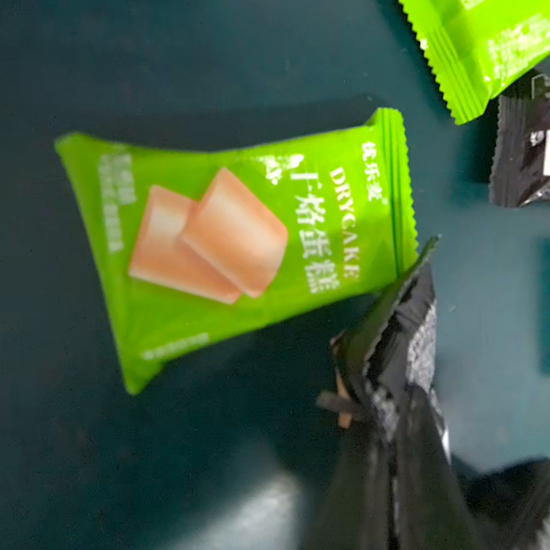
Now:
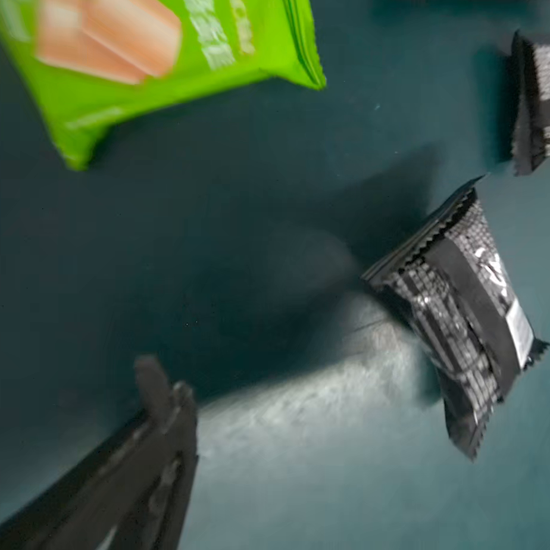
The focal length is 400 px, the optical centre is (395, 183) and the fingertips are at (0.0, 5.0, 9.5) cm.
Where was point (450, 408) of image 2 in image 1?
out of view
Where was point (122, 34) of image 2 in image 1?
[226, 247]
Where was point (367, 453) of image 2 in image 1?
out of view
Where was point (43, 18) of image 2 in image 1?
[146, 226]
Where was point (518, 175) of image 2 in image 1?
out of view
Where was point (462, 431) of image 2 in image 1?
out of view
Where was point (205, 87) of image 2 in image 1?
[299, 307]
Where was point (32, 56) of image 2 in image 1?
[125, 269]
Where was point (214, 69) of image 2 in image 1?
[314, 290]
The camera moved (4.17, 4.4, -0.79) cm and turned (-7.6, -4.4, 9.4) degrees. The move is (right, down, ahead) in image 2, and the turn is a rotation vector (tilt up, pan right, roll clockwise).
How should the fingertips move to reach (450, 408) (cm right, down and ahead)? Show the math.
Match in image 1: out of view, so can't triangulate
Estimated depth ≈ 12.8 cm
Right of the camera ≈ 1.8 cm
Down from the camera ≈ 6.7 cm
From the fingertips = (right, down, depth) - fingertips = (1.8, 6.7, 12.8) - (0.0, 5.0, 9.5) = (1.8, 1.7, 3.3) cm
Would the fingertips close on that exact spot? no
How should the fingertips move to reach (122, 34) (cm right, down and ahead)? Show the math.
Match in image 1: (226, 247)
Lens distortion: small
Corrected for the turn = (226, 247) rotated by (7.6, 4.4, -9.4) degrees = (271, 216)
Parallax in y = 216 - 34 = 182 px
Pixels from centre = 216 - 183 = 33 px
Depth = (focal length × move down - pixels from centre × move ahead) / parallax = (400 × 4.4 - 33 × (-0.79)) / 182 = (1760 - (-26.07)) / 182 = 1786.07 / 182 = 9.8 cm
Right of the camera ≈ -6.7 cm
Down from the camera ≈ -3.4 cm
From the fingertips = (right, down, depth) - fingertips = (-6.7, -3.4, 9.8) - (0.0, 5.0, 9.5) = (-6.7, -8.4, 0.3) cm
Would the fingertips close on that exact spot? no
